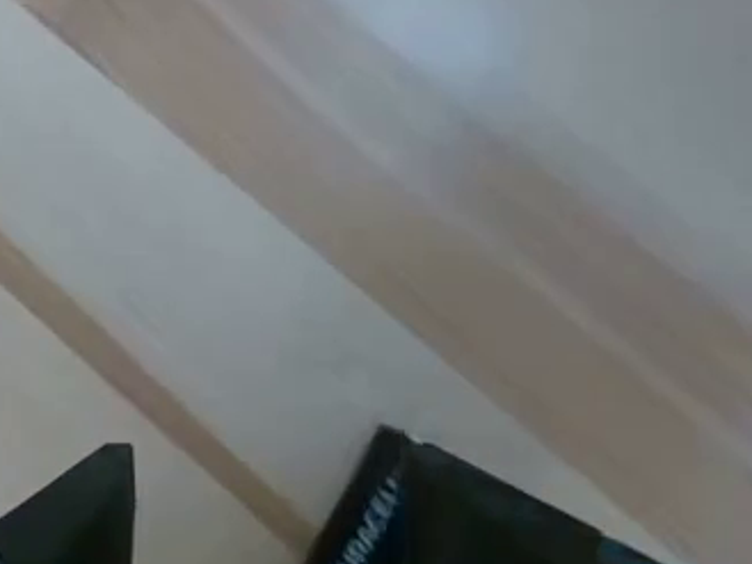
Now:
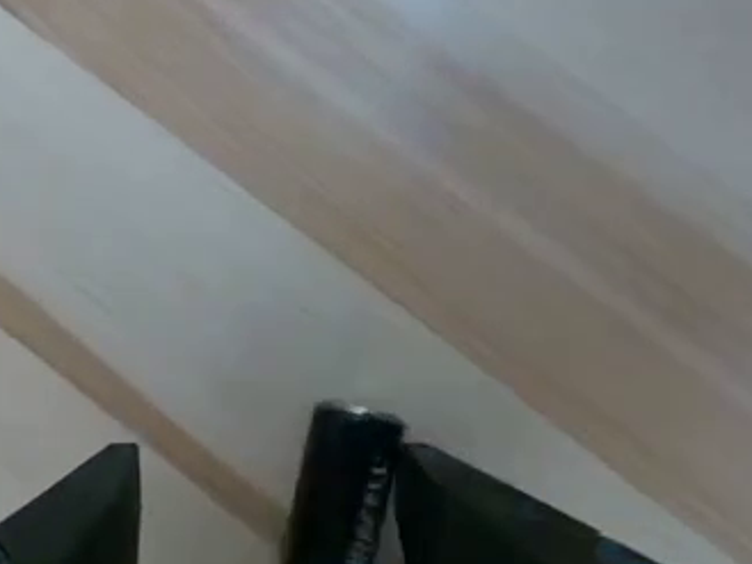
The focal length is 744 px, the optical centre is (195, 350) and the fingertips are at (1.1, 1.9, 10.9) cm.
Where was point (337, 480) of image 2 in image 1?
[355, 490]
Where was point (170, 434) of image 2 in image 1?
[205, 443]
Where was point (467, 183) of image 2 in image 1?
[488, 234]
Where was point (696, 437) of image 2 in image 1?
[689, 482]
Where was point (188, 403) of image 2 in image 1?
[224, 413]
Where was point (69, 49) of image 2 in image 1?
[137, 95]
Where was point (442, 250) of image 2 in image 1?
[461, 291]
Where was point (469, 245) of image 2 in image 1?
[487, 289]
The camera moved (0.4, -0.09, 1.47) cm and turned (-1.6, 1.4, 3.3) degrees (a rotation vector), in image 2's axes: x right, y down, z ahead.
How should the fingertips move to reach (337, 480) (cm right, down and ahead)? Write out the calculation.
In image 1: (355, 490)
Lens distortion: small
Without the rotation = (355, 490) rotated by (1.6, -1.4, -3.3) degrees = (342, 459)
Disparity in y = 459 - 480 = -21 px
Pixels from centre = 459 - 350 = 109 px
Depth = (focal length · move down - pixels from centre · move ahead) / disparity = (744 · (-0.09) - 109 · 1.47) / (-21) = (-66.96 - 160.23) / (-21) = -227.19 / (-21) = 10.8 cm
Right of the camera = (x - centre x) · depth / focal length = (337 - 195) · 10.8 / 744 = 2.1 cm
Down from the camera = (y - centre y) · depth / focal length = (480 - 350) · 10.8 / 744 = 1.9 cm
From the fingertips = (right, down, depth) - fingertips = (2.1, 1.9, 10.8) - (1.1, 1.9, 10.9) = (1.0, 0.0, -0.1) cm
Is that point where the fingertips would close? yes
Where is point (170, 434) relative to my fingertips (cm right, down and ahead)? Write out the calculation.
In image 1: (205, 443)
Lens distortion: small
Without the rotation = (205, 443) rotated by (1.6, -1.4, -3.3) degrees = (192, 422)
Disparity in x = 192 - 170 = 22 px
Pixels from centre = 192 - 195 = -3 px
Depth = (focal length · move right - pixels from centre · move ahead) / disparity = (744 · 0.4 - (-3) · 1.47) / 22 = (297.6 - (-4.41)) / 22 = 302.01 / 22 = 13.7 cm
Right of the camera = (x - centre x) · depth / focal length = (170 - 195) · 13.7 / 744 = -0.5 cm
Down from the camera = (y - centre y) · depth / focal length = (434 - 350) · 13.7 / 744 = 1.5 cm
From the fingertips = (right, down, depth) - fingertips = (-0.5, 1.5, 13.7) - (1.1, 1.9, 10.9) = (-1.6, -0.4, 2.8) cm
Is that point where the fingertips would close? no
